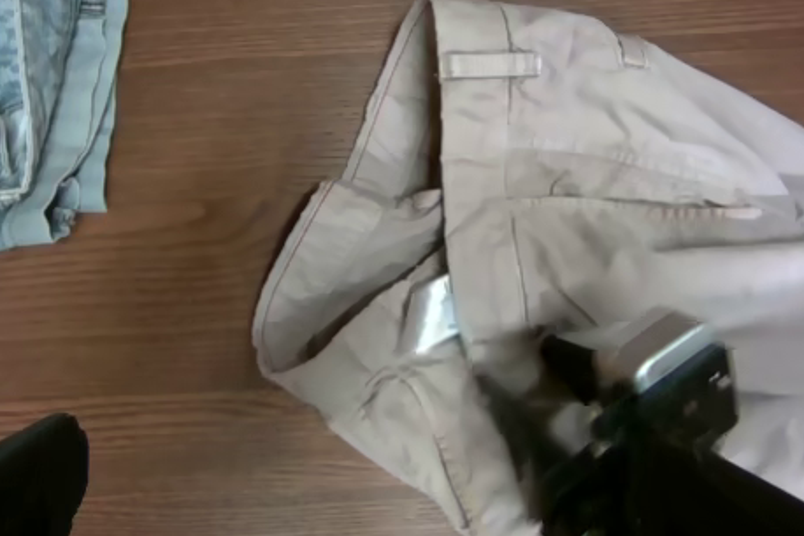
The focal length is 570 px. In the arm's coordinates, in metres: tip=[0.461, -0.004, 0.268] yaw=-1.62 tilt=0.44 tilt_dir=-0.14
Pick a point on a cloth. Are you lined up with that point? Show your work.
Cloth: at (573, 174)
Going straight down, the gripper lands at: (344, 291)
Offset right in the picture ~ 0.138 m
Offset up in the picture ~ 0.072 m
Picture right, in the arm's axes = (cos(yaw), sin(yaw)) = (cos(-1.62), sin(-1.62)) = (-0.049, -0.999)
Picture up, in the arm's axes = (-sin(yaw), cos(yaw)) = (0.999, -0.049)
Move = offset right * picture right + offset up * picture up = 0.138 * (-0.049, -0.999) + 0.072 * (0.999, -0.049) = (0.065, -0.141) m
Goal = tip + move = (0.461, -0.004) + (0.065, -0.141) = (0.526, -0.145) m
Distance to move = sqrt(0.065**2 + (-0.141)**2) = 0.155 m
Lined up (within 0.02 m)? 0.155 >= 0.02, so no
